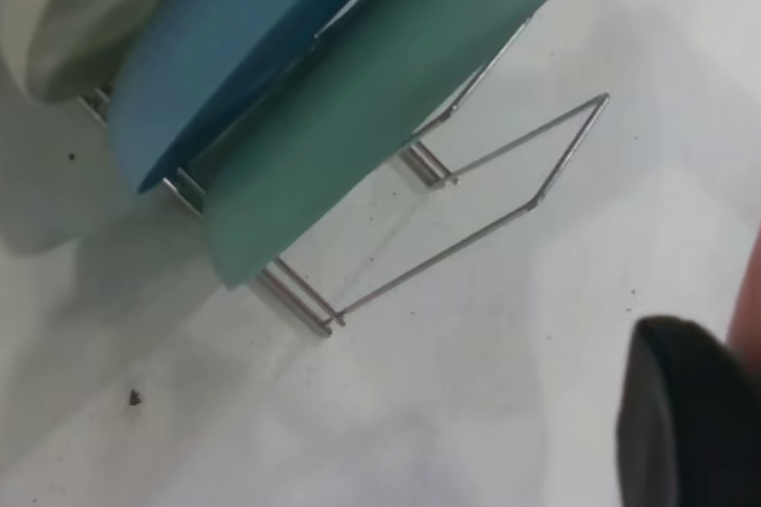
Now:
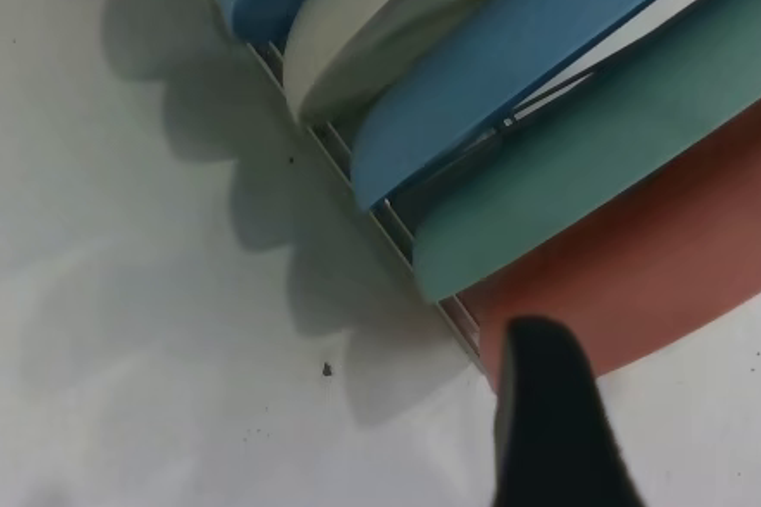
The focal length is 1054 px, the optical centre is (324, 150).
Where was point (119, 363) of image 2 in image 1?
out of view
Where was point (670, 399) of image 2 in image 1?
[547, 339]
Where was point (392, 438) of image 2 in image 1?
[224, 446]
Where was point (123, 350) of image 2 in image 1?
out of view
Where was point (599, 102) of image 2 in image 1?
[370, 36]
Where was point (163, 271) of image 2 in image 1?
out of view
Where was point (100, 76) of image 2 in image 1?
out of view
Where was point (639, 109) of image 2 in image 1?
[412, 39]
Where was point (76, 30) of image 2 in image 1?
out of view
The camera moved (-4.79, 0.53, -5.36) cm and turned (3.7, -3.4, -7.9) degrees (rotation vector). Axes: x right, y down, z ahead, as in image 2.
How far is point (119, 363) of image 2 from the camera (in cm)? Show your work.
In image 1: out of view, so can't triangulate
Depth ≈ 32.5 cm
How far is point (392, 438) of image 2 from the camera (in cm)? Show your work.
In image 1: (224, 446)
Lens distortion: small
With the camera's turn undone = (224, 446) rotated by (-3.7, 3.4, 7.9) degrees = (240, 506)
Parallax in x = 240 − 392 = -152 px
Pixels from centre = 240 − 324 = -84 px
Depth = (focal length × move right − pixels from centre × move ahead) / parallax = (1054 × (-4.79) − (-84) × (-5.36)) / (-152) = (-5048.66 − 450.24) / (-152) = -5498.9 / (-152) = 36.2 cm
